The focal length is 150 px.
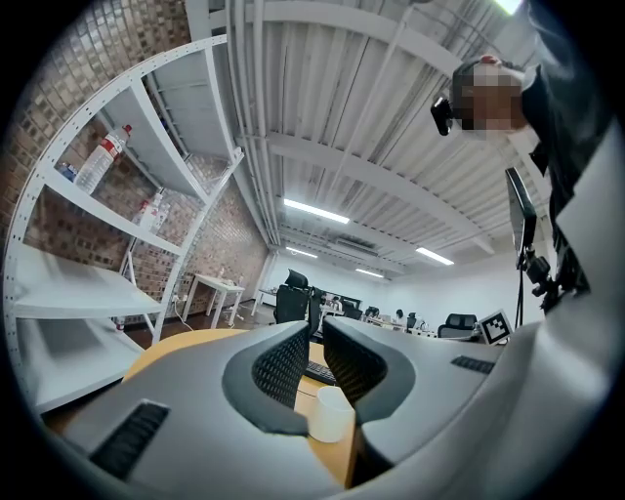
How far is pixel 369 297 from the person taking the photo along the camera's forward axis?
4404 millimetres

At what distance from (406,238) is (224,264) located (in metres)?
4.10

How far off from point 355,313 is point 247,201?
3376mm

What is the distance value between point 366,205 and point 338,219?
78.3 centimetres

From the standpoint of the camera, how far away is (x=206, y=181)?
1.43 m

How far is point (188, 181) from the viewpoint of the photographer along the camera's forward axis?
0.66 meters

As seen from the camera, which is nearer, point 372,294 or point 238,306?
point 238,306

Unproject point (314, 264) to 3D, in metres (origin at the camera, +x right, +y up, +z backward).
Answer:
(0.030, -0.442, -4.472)

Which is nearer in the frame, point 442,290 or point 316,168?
point 316,168

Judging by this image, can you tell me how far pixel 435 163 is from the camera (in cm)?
143.4

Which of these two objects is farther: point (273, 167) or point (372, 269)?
point (372, 269)

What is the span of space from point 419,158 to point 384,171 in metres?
0.50

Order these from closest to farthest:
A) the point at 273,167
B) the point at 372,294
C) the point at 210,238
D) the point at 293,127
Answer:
the point at 293,127, the point at 210,238, the point at 273,167, the point at 372,294

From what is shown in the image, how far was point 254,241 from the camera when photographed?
12.149 ft

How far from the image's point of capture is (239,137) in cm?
151.7

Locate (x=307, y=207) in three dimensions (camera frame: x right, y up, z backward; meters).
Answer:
(-0.110, 0.685, -2.327)

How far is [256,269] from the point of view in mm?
4270

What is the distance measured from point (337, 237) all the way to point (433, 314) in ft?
11.40

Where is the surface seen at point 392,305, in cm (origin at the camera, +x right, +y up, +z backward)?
(256.8, -182.8, -434.9)

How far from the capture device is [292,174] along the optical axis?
2422 millimetres

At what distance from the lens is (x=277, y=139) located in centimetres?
164.8

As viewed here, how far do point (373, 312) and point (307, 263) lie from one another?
253.0 centimetres

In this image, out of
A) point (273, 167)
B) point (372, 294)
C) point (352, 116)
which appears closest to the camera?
point (352, 116)
